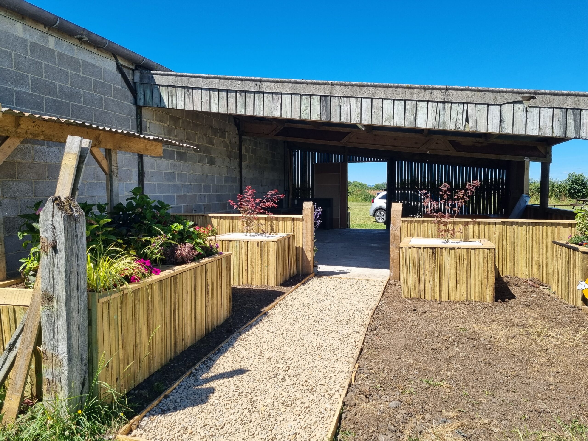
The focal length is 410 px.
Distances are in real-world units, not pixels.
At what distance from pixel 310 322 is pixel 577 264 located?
10.2 feet

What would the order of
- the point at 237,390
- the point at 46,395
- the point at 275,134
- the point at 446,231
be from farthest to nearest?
the point at 275,134, the point at 446,231, the point at 237,390, the point at 46,395

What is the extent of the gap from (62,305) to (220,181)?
23.7ft

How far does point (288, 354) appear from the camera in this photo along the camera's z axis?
340 centimetres

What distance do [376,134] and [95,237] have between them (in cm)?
651

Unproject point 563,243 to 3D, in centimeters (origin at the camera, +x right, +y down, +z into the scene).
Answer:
(333, 28, 503)

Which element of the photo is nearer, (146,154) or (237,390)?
(237,390)

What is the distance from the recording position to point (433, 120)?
5.69 meters

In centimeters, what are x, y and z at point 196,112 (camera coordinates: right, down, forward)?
(-196, -216, 818)

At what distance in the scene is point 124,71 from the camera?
20.6 ft

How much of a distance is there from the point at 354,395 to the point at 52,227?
2.07 metres

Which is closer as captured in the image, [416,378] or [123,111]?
[416,378]

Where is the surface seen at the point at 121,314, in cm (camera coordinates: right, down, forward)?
(-112, 60, 263)

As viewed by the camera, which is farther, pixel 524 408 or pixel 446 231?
pixel 446 231

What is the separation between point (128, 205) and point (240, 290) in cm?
204

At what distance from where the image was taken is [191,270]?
11.6 feet

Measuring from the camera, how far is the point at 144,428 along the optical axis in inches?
90.6

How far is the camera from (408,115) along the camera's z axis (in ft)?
18.9

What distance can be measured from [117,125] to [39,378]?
4.49 metres

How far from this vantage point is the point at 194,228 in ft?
14.4

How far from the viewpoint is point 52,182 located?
4969 mm

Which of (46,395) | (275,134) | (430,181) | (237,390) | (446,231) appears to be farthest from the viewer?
(430,181)

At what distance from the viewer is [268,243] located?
18.4ft
